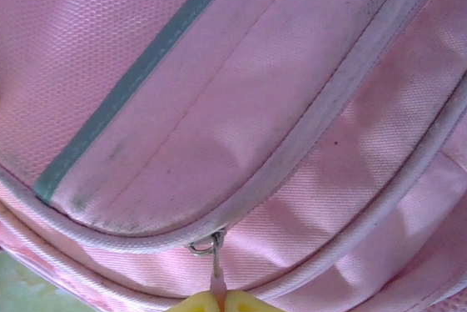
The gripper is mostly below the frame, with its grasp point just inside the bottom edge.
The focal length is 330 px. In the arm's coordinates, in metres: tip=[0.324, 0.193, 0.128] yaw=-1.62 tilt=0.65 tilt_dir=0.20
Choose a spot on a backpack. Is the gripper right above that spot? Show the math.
Backpack: at (292, 118)
Where the gripper would land: (239, 291)
Gap right in the picture ≈ 0.023 m
Gap up in the picture ≈ 0.059 m
Picture right, in the arm's axes = (cos(yaw), sin(yaw)) = (cos(-1.62), sin(-1.62)) = (-0.049, -0.999)
Picture up, in the arm's axes = (-sin(yaw), cos(yaw)) = (0.999, -0.049)
Move = gap right * picture right + gap up * picture up = 0.023 * (-0.049, -0.999) + 0.059 * (0.999, -0.049) = (0.058, -0.026) m
Target = tip + move = (0.324, 0.193) + (0.058, -0.026) = (0.382, 0.167) m
Length of the move = sqrt(0.058^2 + (-0.026)^2) = 0.064 m
Lined up (within 0.02 m)? 0.064 >= 0.02, so no
